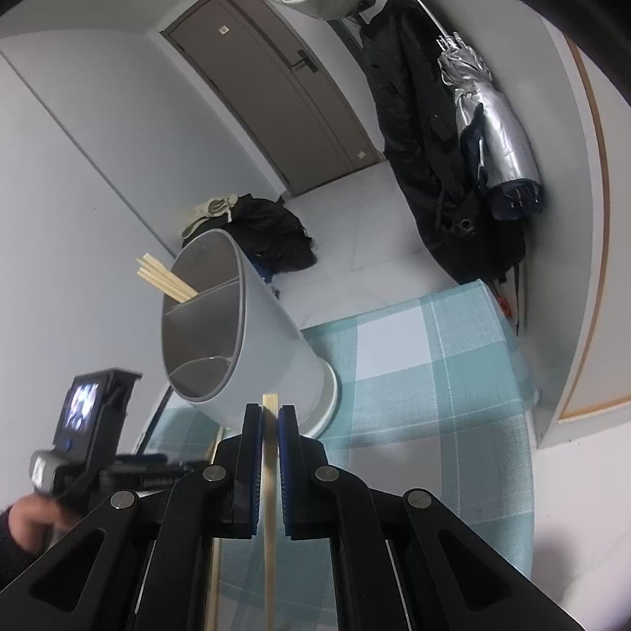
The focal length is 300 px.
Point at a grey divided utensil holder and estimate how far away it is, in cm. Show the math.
Position in the image: (224, 321)
Edges: (179, 395), (286, 313)
Size in pixels = √((286 - 179)² + (395 - 313)²) = 135 px
Physical size ≈ 10.8 cm
Distance from the camera = focal length × physical size / size in pixels = 300 × 10.8 / 135 = 24.0 cm
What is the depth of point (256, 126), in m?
2.030
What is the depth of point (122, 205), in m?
1.180
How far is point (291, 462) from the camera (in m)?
0.083
